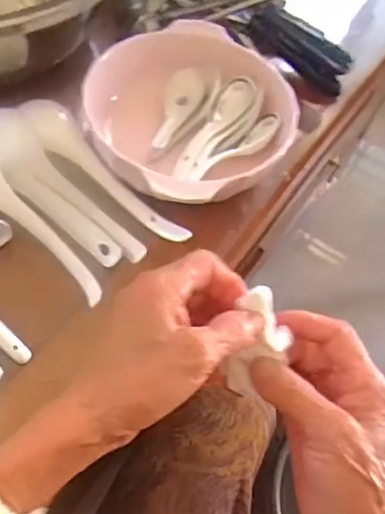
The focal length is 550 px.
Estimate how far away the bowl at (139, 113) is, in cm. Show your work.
Edges: (81, 111), (300, 111)
True size ≈ 20.9 cm
Apparent size = 300 − 81 = 219 px
Depth = focal length × true size ÷ apparent size = 550 × 20.9 ÷ 219 = 52.5 cm
